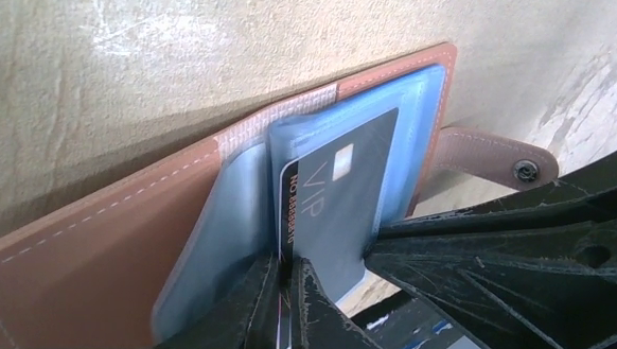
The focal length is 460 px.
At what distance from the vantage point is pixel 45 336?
108mm

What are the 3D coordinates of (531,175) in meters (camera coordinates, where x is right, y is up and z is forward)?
(0.090, -0.001, 0.183)

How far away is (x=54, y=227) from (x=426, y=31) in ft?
0.41

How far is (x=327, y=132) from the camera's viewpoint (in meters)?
0.13

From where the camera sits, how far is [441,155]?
19.7 cm

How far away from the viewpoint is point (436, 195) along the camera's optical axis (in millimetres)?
227

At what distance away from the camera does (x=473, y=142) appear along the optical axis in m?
0.19

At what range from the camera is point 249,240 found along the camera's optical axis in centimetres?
13.9

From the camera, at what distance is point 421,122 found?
0.552ft

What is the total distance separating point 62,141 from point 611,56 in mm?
315

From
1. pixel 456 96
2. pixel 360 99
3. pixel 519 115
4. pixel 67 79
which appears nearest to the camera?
pixel 67 79

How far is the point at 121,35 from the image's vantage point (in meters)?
0.09

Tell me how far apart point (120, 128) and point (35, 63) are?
22mm

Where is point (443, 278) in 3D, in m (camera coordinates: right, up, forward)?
(0.052, -0.040, 0.173)

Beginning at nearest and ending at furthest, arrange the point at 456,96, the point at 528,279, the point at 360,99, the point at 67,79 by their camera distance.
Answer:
the point at 67,79
the point at 360,99
the point at 528,279
the point at 456,96

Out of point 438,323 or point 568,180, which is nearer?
point 568,180

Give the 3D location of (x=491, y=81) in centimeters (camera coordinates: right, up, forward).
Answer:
(8.1, 4.1, 20.1)

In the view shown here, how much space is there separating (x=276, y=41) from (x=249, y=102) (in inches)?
0.67

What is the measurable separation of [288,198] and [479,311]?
9.7 cm

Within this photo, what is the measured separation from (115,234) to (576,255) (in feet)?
0.44

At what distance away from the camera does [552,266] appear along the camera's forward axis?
0.14m

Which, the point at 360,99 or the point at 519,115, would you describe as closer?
the point at 360,99

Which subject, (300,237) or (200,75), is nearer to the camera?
(200,75)
